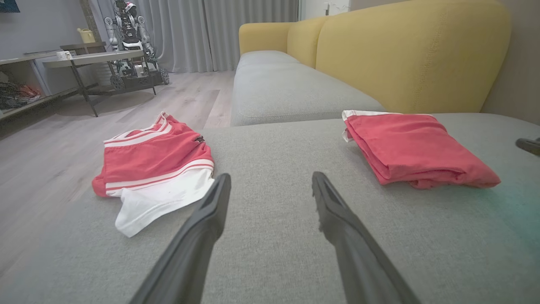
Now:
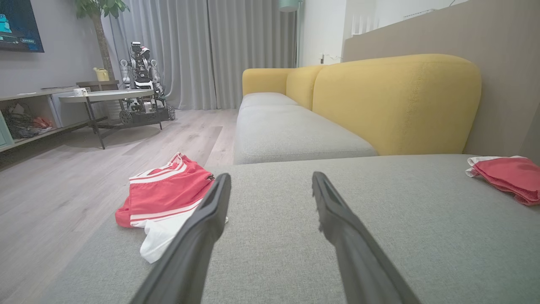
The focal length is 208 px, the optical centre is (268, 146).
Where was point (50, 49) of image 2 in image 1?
[26, 8]
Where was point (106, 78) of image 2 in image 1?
[92, 40]
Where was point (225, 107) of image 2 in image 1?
[222, 69]
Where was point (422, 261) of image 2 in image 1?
[447, 231]
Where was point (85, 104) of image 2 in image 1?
[71, 68]
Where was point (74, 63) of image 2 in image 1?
[56, 25]
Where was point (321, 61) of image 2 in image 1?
[326, 12]
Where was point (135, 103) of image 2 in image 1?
[125, 66]
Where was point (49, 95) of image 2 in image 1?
[33, 60]
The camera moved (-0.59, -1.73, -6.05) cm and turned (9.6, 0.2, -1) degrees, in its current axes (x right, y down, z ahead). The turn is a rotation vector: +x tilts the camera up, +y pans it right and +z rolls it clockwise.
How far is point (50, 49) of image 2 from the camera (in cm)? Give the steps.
Match in image 1: (26, 8)
Lens distortion: too large to triangulate
Depth ~ 200.3 cm
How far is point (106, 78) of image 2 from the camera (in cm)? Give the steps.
Match in image 1: (92, 40)
Lens distortion: too large to triangulate
Depth ~ 250.8 cm
